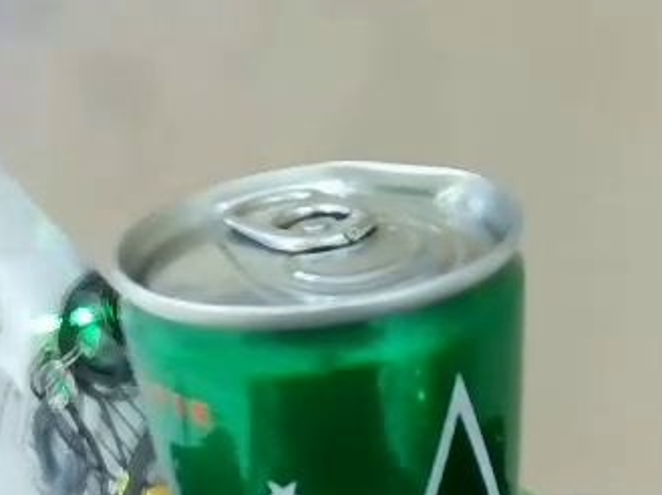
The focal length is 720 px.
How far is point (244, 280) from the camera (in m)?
0.096
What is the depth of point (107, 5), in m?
0.601
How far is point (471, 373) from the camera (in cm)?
9.1
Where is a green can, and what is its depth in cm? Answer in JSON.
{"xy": [320, 316], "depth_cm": 8.2}
